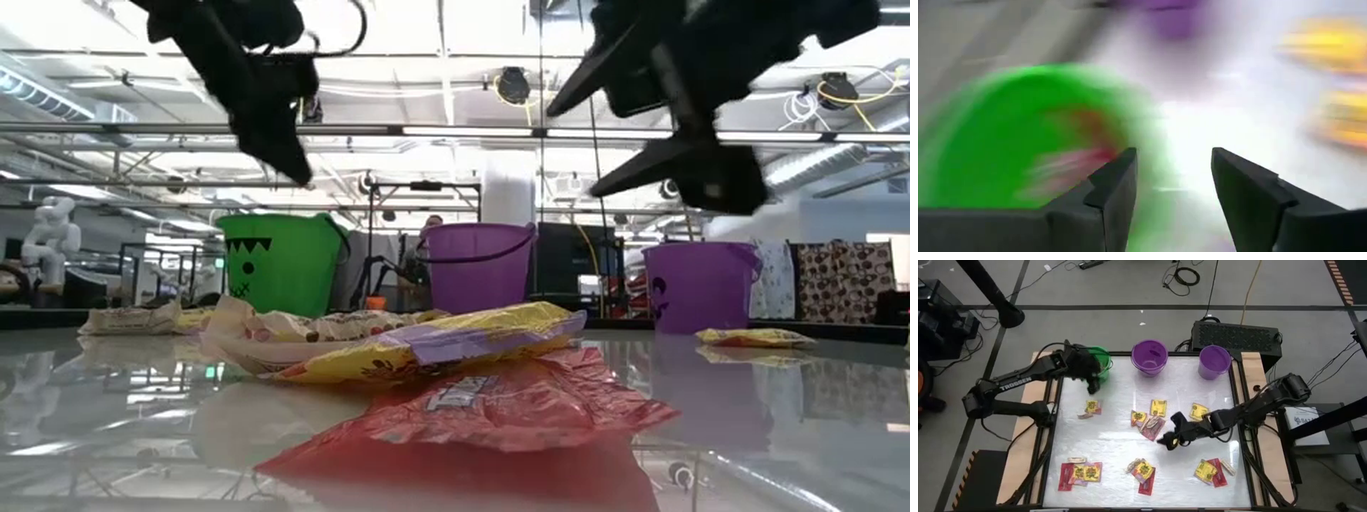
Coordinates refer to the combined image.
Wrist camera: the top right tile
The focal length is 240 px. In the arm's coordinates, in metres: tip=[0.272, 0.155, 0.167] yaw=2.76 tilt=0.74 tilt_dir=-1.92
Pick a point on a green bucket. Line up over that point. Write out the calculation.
Green bucket: pixel (1025, 132)
Going straight down, the gripper lands at: (1169, 196)
Error right in the picture ≈ -0.134 m
Error up in the picture ≈ 0.051 m
Picture right, in the arm's axes = (cos(yaw), sin(yaw)) = (cos(2.76), sin(2.76)) = (-0.928, 0.372)
Picture up, in the arm's axes = (-sin(yaw), cos(yaw)) = (-0.372, -0.928)
Move = error right * picture right + error up * picture up = -0.134 * (-0.928, 0.372) + 0.051 * (-0.372, -0.928) = (0.105, -0.097) m
New position = tip + move = (0.272, 0.155) + (0.105, -0.097) = (0.377, 0.058) m
Distance to move = sqrt(0.105^2 + (-0.097)^2) = 0.143 m
Lined up before moving (within 0.02 m)? 0.143 >= 0.02, so no
